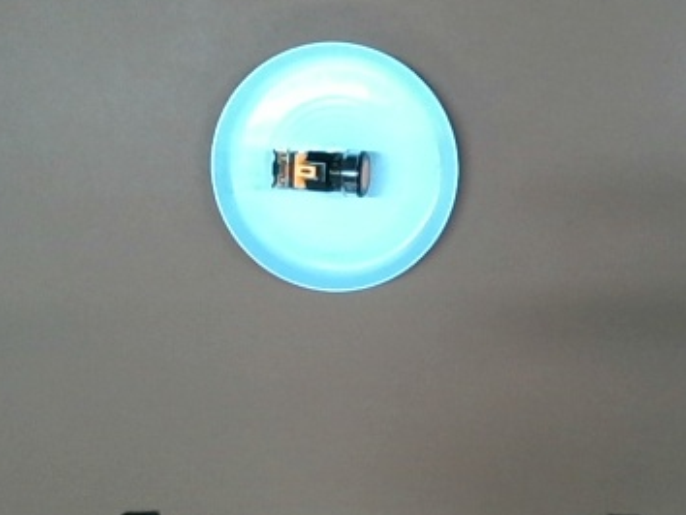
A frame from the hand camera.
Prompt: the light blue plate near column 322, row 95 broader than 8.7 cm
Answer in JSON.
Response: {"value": true}

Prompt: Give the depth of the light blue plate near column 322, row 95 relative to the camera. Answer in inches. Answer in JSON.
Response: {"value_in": 22.2}

